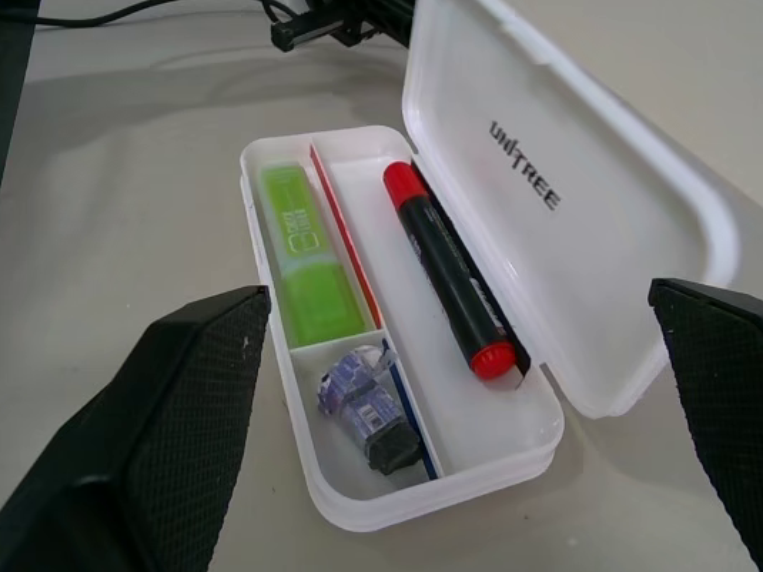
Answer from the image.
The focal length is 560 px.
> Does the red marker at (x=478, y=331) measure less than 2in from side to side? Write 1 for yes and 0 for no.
1
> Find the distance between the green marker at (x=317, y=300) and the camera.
approx. 22.8cm
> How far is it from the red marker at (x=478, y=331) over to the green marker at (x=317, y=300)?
approx. 6.6cm
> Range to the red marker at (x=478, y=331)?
approx. 21.6cm
